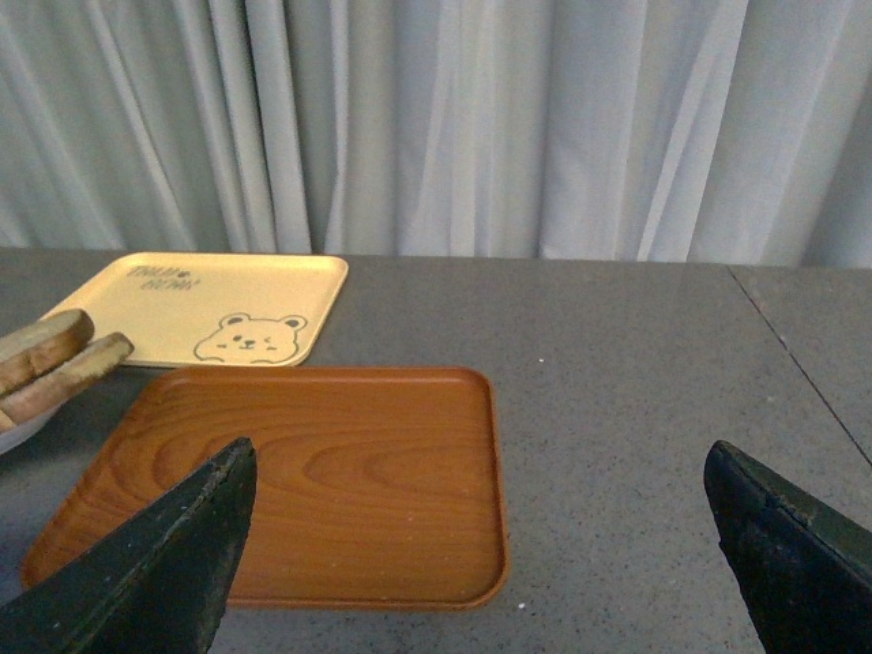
**Question:** State the lateral offset of the bread at pixel (x=41, y=346) with respect to the gripper tips. [cm] Spell it out.
**Answer:** Twenty-nine centimetres left

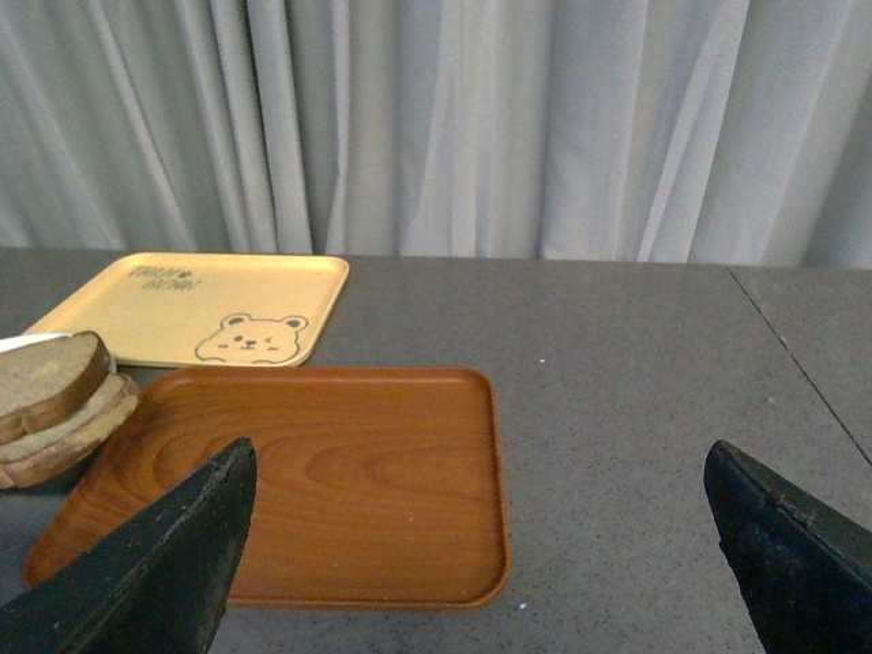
**Question:** State the lateral offset of the bread at pixel (x=49, y=378) with respect to the gripper tips. [cm] Spell it out.
**Answer:** Twenty-nine centimetres left

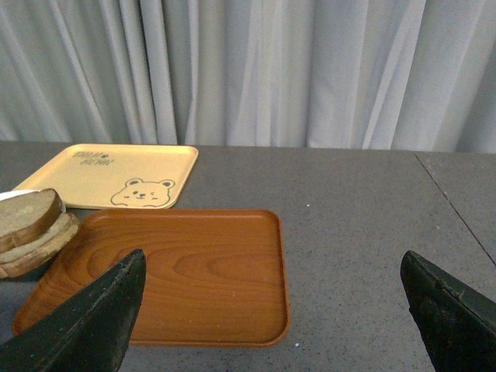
**Question:** State the lateral offset of the bread at pixel (x=28, y=215) with respect to the gripper tips. [cm] Spell it out.
**Answer:** Twenty-nine centimetres left

